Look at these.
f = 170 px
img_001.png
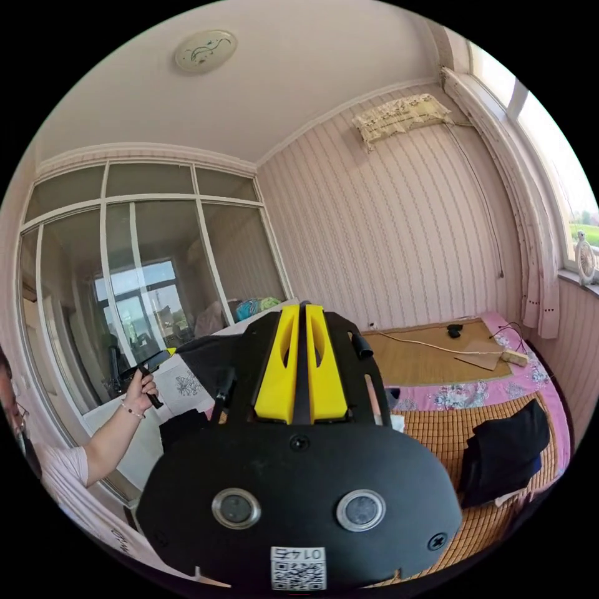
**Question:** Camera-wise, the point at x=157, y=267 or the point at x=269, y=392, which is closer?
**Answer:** the point at x=269, y=392

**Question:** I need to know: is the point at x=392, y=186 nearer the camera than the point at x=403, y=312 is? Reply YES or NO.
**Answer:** YES

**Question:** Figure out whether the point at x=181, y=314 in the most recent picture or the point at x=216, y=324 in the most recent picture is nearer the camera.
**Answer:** the point at x=181, y=314 in the most recent picture

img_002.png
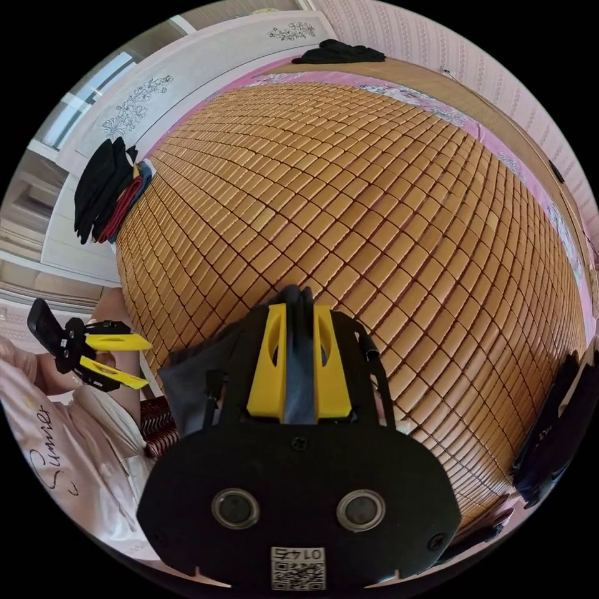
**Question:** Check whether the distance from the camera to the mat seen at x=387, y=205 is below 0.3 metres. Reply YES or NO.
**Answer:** YES

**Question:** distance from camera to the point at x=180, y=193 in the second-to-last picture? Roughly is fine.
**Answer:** approximately 1.3 metres

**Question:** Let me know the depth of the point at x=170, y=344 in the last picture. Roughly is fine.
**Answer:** approximately 0.2 metres

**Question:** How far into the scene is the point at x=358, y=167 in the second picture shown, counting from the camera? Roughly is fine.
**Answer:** approximately 0.2 metres

